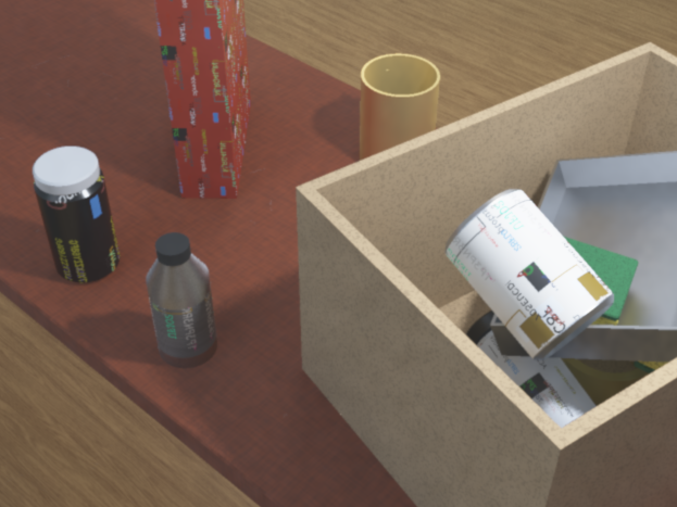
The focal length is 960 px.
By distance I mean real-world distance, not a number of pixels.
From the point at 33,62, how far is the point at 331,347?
28.21 inches

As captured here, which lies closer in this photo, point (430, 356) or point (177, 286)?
point (430, 356)

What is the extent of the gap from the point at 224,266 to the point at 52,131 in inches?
13.18

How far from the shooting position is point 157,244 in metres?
0.837

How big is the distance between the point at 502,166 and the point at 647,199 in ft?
0.435

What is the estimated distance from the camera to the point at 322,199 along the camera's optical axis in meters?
0.748

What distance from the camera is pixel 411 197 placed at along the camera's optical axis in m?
0.832

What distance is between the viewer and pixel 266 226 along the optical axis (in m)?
1.058

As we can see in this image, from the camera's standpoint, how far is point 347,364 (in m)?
0.810

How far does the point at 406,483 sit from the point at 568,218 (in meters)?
0.287

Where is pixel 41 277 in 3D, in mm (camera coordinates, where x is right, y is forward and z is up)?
(-308, 998, -25)

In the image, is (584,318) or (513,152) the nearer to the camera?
(584,318)

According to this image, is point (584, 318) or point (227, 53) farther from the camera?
point (227, 53)

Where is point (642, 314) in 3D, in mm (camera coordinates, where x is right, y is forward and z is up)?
(241, 762, -48)

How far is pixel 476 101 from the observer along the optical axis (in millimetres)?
2418

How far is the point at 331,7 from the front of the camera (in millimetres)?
2770

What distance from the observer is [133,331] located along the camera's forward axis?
942 millimetres
